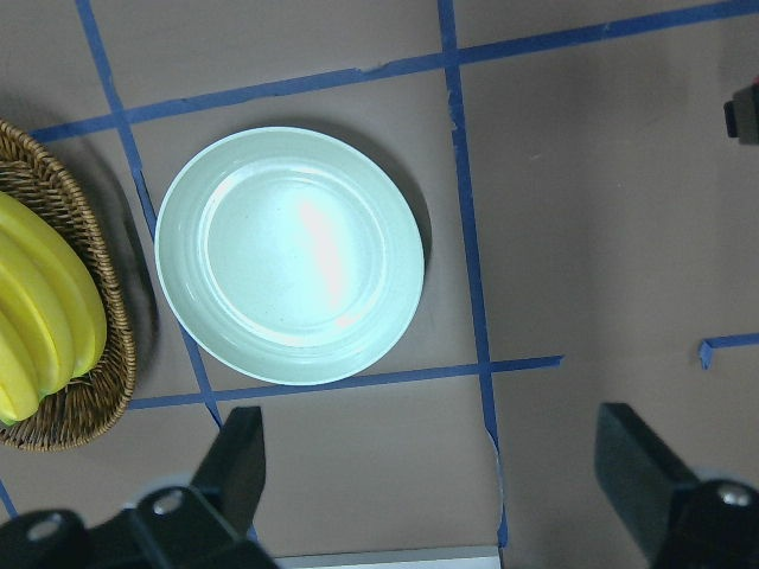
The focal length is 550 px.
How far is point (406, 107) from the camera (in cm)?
38.0
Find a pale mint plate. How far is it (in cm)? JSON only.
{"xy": [291, 257], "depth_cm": 41.9}
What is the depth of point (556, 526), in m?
0.505
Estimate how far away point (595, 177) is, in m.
0.388
